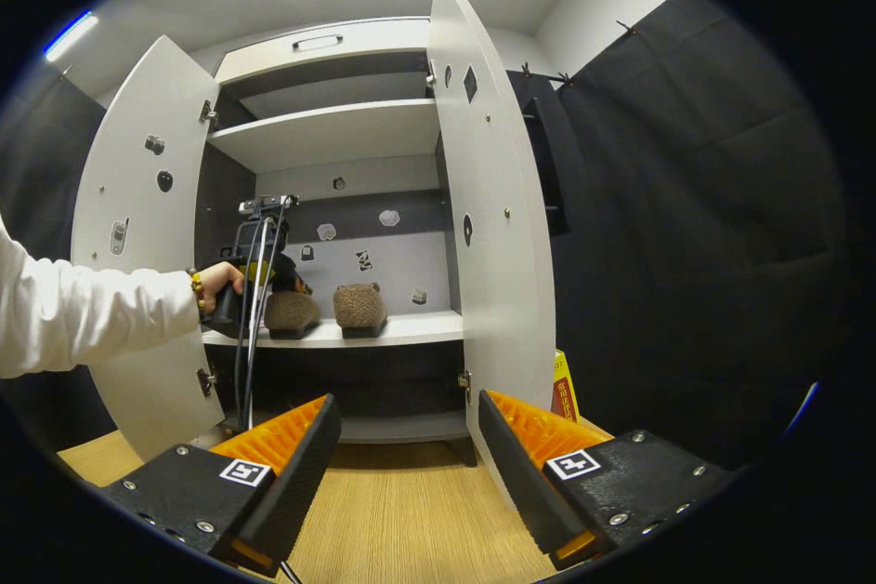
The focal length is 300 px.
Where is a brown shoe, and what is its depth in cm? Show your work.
Position in the image: (360, 312)
Endpoints: (335, 313), (384, 308)
Size in pixels = sqrt((384 - 335)^2 + (313 - 308)^2) = 49 px
Actual size: about 7.3 cm
Distance = focal length * actual size / size in pixels = 300 * 7.3 / 49 = 44.7 cm
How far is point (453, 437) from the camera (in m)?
0.402
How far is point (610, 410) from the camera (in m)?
0.681
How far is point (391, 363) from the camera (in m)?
0.668
